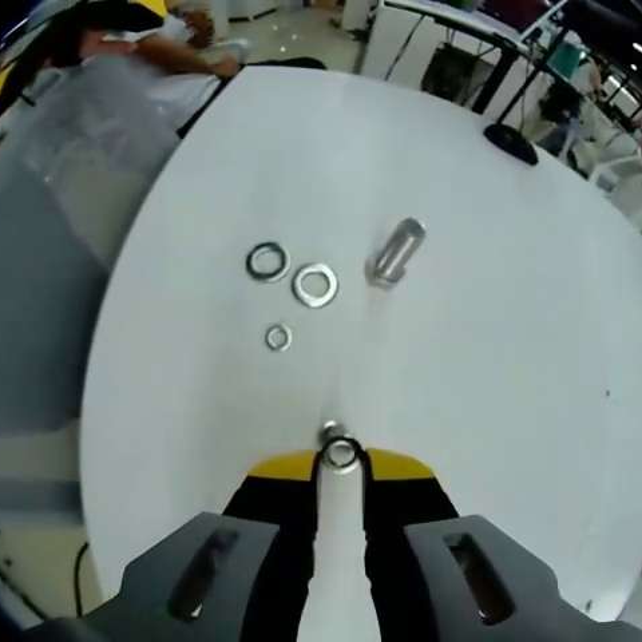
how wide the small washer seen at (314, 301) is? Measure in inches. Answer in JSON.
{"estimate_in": 1.3}
